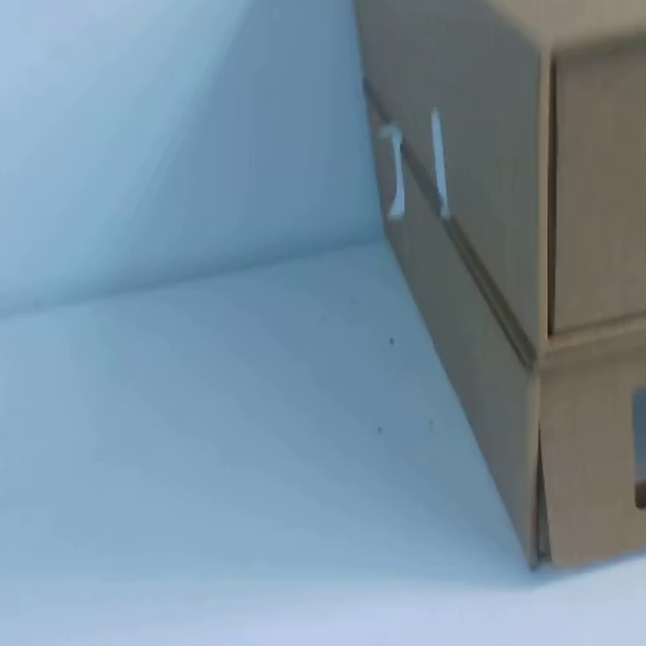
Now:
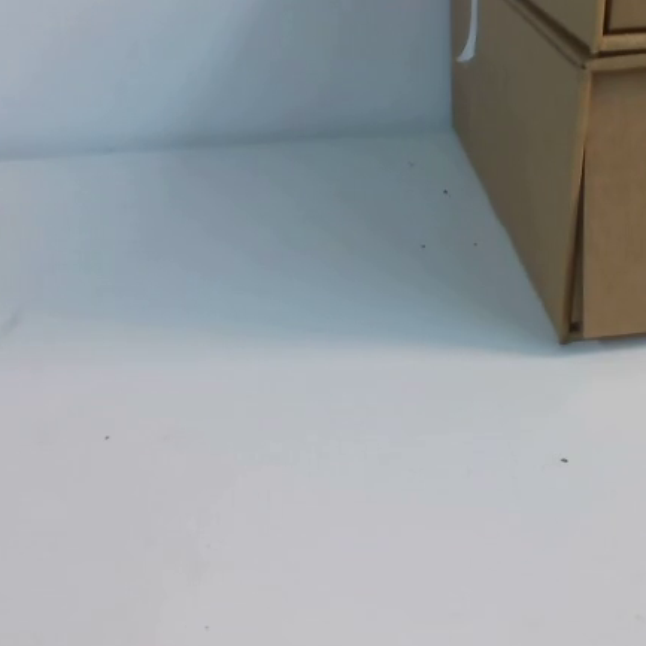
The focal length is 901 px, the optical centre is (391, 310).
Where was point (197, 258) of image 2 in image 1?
[152, 474]
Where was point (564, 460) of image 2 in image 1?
out of view
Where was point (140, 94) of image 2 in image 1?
[61, 253]
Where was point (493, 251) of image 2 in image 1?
[449, 430]
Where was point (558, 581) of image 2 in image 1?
out of view
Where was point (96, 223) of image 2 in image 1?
[39, 429]
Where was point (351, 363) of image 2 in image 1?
[329, 622]
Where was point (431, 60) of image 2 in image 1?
[358, 180]
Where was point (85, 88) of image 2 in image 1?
[2, 256]
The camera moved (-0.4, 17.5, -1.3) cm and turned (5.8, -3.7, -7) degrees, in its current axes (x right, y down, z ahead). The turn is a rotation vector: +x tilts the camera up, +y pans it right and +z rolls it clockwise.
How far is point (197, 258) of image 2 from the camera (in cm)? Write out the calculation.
Match in image 1: (152, 474)
Lens distortion: small
Corrected for the turn = (152, 474) rotated by (-5.8, 3.7, 7) degrees = (185, 539)
Parallax in y = 539 - 258 = 281 px
Pixels from centre = 539 - 310 = 229 px
Depth = (focal length × move down - pixels from centre × move ahead) / parallax = (901 × 17.5 - 229 × (-1.3)) / 281 = (15767.5 - (-297.7)) / 281 = 16065.2 / 281 = 57.2 cm
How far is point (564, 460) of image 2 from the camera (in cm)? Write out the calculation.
Match in image 1: out of view, so can't triangulate
Depth ≈ 38.5 cm
